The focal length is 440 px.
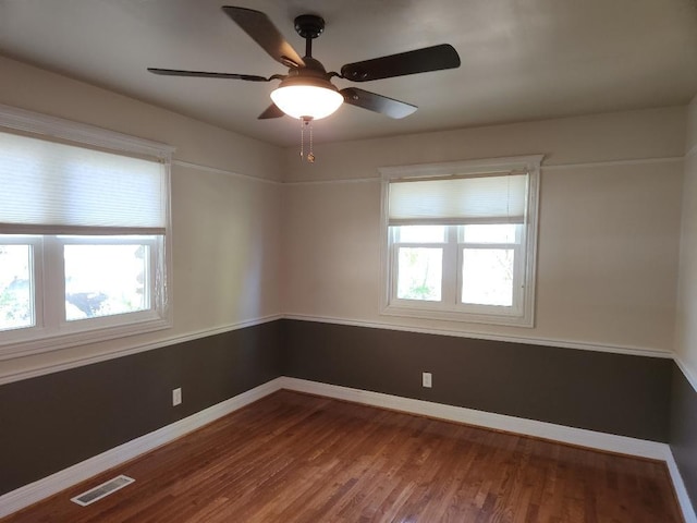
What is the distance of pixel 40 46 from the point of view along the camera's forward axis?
88.3 inches

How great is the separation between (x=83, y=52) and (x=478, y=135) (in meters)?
2.88

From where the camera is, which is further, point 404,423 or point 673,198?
point 404,423

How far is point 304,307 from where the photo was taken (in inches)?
181

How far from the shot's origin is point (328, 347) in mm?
4461

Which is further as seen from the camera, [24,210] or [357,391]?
[357,391]

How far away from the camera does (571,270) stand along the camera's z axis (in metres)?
3.41

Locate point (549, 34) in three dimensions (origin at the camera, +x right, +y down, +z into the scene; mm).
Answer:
(934, -1056, 2025)

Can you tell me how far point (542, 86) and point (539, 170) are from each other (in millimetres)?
894

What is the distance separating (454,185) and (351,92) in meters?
2.04

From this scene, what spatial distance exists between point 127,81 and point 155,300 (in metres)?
1.56

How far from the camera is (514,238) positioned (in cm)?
362

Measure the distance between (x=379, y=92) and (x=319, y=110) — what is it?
117 centimetres

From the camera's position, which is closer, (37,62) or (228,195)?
(37,62)

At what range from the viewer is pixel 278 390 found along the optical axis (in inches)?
182

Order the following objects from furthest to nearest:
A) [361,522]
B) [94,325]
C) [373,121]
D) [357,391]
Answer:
[357,391] > [373,121] > [94,325] > [361,522]

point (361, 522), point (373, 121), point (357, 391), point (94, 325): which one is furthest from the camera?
point (357, 391)

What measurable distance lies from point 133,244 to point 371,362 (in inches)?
93.0

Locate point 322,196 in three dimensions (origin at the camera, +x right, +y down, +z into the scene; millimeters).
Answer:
(-261, -662, 4449)

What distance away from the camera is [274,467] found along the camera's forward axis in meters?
3.04

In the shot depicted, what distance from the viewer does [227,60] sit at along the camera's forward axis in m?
2.38

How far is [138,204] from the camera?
10.3ft

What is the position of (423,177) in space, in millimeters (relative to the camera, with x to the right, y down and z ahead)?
(672, -760, 3922)
